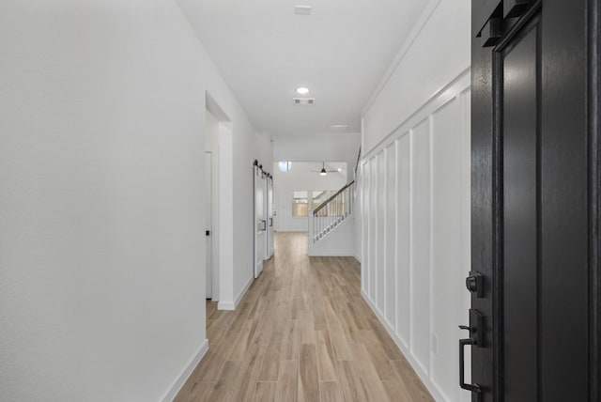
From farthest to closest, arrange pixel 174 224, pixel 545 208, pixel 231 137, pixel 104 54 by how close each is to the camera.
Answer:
pixel 231 137 → pixel 174 224 → pixel 104 54 → pixel 545 208

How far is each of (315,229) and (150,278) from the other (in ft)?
21.4

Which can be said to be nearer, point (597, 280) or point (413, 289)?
point (597, 280)

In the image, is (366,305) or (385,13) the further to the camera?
(366,305)

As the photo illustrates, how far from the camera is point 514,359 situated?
742mm

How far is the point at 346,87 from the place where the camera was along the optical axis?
3.63 metres

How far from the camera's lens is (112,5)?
1.38 m

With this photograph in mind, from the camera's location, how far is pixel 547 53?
1.96ft

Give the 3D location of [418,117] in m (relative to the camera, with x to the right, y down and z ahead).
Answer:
(0.90, -0.64, 2.36)

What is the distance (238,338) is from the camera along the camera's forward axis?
3.05m

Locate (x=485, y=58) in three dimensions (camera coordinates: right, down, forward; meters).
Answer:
(0.54, -0.42, 0.90)

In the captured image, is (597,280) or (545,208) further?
(545,208)

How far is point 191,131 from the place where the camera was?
7.89 ft

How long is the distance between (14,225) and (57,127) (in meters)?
0.37

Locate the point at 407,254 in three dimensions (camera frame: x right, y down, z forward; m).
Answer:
(0.91, 0.45, 2.62)

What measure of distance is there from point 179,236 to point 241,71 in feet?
6.23

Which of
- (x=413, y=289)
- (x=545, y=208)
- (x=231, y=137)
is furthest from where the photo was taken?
(x=231, y=137)

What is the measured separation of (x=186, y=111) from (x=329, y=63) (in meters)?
1.48

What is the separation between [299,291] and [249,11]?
374 cm

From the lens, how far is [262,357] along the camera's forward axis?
8.70ft

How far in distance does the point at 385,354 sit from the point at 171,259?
6.47 feet

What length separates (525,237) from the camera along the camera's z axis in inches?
27.3

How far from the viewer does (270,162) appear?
766 centimetres
